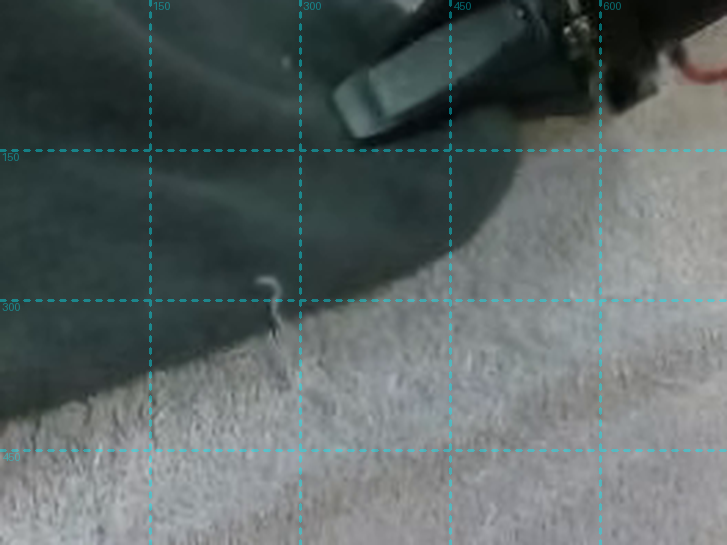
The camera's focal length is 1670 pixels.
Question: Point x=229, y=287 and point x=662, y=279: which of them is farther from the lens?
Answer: In this photo, of point x=229, y=287 and point x=662, y=279, the more distant one is point x=662, y=279.

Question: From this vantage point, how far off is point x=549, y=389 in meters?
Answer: Relative to the camera, point x=549, y=389 sits at a depth of 0.463 m.

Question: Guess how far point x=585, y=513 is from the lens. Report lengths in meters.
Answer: The z-distance from the camera to point x=585, y=513 is 0.445 m.

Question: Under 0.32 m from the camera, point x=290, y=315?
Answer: No

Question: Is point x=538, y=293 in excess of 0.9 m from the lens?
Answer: No

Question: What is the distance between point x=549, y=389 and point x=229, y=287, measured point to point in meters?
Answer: Measured in 3D, the distance from point x=549, y=389 to point x=229, y=287 is 0.096 m.

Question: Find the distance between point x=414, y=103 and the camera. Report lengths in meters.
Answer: Point x=414, y=103 lies at roughly 0.456 m from the camera.

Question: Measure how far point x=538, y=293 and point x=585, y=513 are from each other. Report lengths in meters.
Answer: As the crow flies, point x=538, y=293 to point x=585, y=513 is 0.068 m.

